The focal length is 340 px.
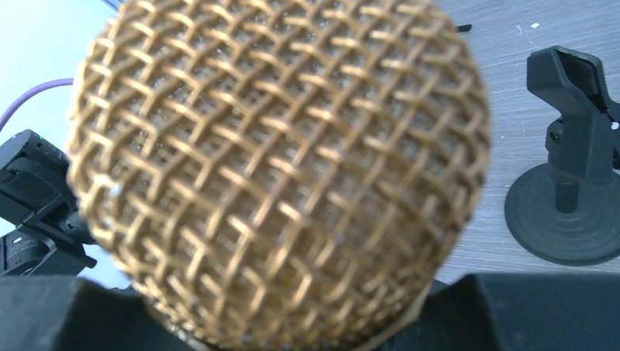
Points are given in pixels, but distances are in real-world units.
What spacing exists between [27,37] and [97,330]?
2.793 ft

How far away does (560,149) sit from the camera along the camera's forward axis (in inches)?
8.15

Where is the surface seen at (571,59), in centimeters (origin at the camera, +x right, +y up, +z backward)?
(13.0, 5.8, -17.2)

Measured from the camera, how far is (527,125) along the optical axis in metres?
0.408

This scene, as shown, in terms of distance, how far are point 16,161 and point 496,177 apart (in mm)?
480

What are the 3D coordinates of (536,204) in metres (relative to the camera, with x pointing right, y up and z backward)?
(0.236, -0.030, -0.357)

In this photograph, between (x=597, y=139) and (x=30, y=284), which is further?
(x=597, y=139)

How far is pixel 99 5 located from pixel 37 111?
0.912 feet

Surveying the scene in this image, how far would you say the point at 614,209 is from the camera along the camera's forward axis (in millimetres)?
320

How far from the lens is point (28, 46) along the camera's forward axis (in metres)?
0.637

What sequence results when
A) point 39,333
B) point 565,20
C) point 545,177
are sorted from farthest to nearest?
1. point 565,20
2. point 545,177
3. point 39,333

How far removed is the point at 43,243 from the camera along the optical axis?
303mm

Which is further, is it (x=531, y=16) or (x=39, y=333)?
(x=531, y=16)

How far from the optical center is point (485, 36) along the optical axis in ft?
1.586

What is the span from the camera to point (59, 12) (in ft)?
2.230

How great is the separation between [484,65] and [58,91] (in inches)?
30.90

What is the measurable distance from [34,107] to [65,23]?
0.192 metres

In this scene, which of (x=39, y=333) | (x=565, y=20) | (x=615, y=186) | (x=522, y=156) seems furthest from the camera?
(x=565, y=20)

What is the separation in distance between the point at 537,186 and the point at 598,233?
0.066 m

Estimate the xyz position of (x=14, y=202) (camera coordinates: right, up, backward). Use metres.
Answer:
(-0.254, -0.023, -0.280)

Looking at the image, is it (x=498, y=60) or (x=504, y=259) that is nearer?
(x=504, y=259)

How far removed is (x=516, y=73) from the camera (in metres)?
0.440

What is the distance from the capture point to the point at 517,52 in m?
0.449
